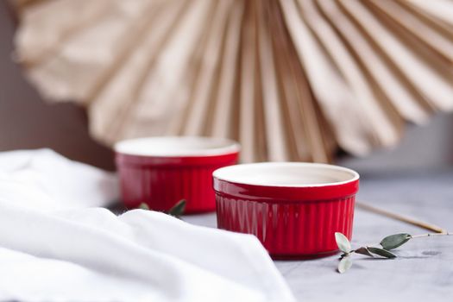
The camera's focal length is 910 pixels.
**Question:** What's the end-to-end length of the green leaf seen at <394, 241>? (in cm) Round it. Digits only.
**Answer:** 2

**Question:** Sanity check: how long is the red ceramic ramekin seen at <287, 205> really? (in cm) Round it. Digits only.
**Answer:** 9

**Question:** Can you tell whether the green leaf seen at <394, 241> is broader than 2 centimeters? (yes/no)
**Answer:** no

